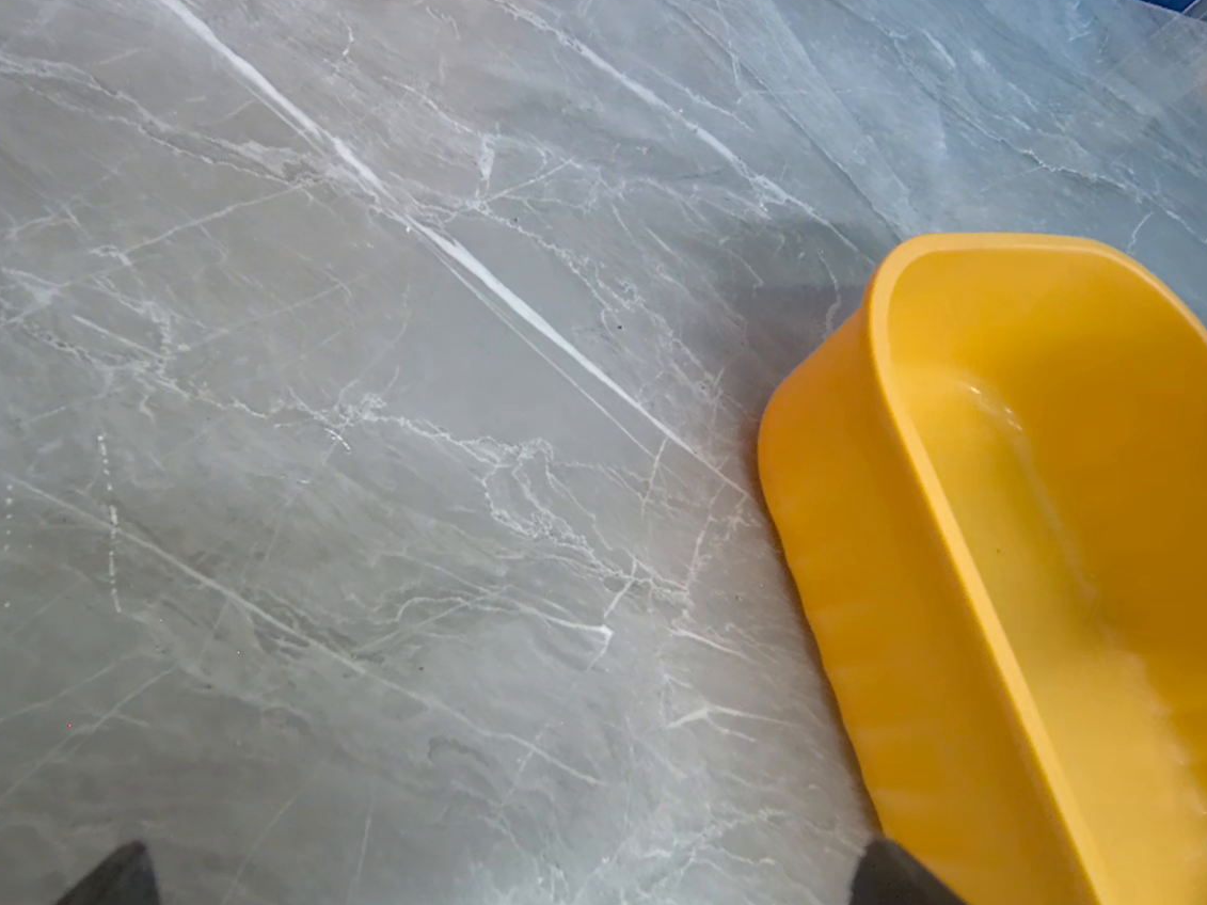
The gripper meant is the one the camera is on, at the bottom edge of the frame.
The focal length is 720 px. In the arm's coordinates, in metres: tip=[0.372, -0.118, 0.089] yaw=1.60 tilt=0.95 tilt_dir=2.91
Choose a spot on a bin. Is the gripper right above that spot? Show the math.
Bin: at (953, 535)
Where the gripper would land: (393, 871)
Offset right in the picture ≈ 0.113 m
Offset up in the picture ≈ 0.065 m
Picture right, in the arm's axes = (cos(yaw), sin(yaw)) = (cos(1.60), sin(1.60)) = (-0.029, 1.000)
Picture up, in the arm's axes = (-sin(yaw), cos(yaw)) = (-1.000, -0.029)
Move = offset right × picture right + offset up × picture up = 0.113 × (-0.029, 1.000) + 0.065 × (-1.000, -0.029) = (-0.068, 0.111) m
New position = tip + move = (0.372, -0.118) + (-0.068, 0.111) = (0.304, -0.007) m
Length of the move = √((-0.068)² + 0.111²) = 0.130 m
Lined up (within 0.02 m)? 0.130 ≥ 0.02, so no
